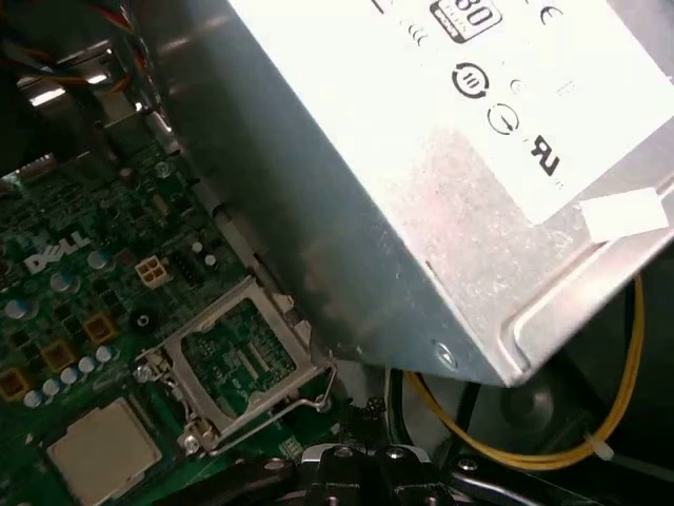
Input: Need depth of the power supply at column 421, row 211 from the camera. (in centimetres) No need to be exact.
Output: around 6 cm
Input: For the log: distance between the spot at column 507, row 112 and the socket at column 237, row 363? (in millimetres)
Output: around 156 mm
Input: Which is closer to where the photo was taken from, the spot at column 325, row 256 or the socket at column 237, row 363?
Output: the spot at column 325, row 256
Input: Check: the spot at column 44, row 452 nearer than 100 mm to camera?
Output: no
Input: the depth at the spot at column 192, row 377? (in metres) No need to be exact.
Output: around 0.17 m
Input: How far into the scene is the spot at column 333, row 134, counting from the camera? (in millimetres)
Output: around 62 mm
